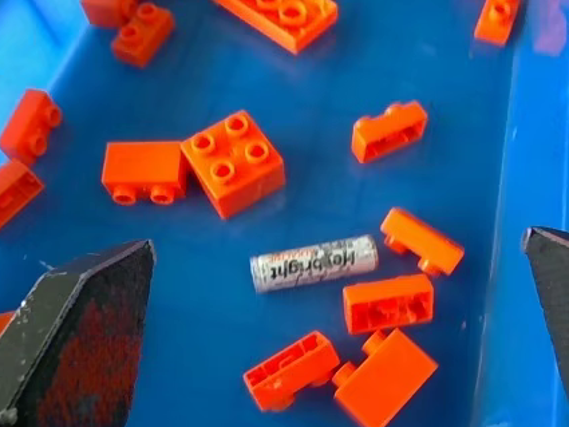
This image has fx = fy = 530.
Query: Give me the depth of the battery @ (x=313, y=263). Answer in metres.
Result: approx. 0.186 meters
Query: For this image, is pixel (x=101, y=275) less than 0.1 meters away from the camera?
Result: yes
Query: Which object has the greater depth, pixel (x=400, y=424) or pixel (x=272, y=163)?
Result: pixel (x=272, y=163)
Query: Distance from camera to pixel (x=518, y=31): does it exceed 0.1 meters?
Result: yes
Query: How much more distant from the viewpoint is pixel (x=289, y=31) than pixel (x=114, y=228)? Answer in metres.
Result: approx. 0.036 meters
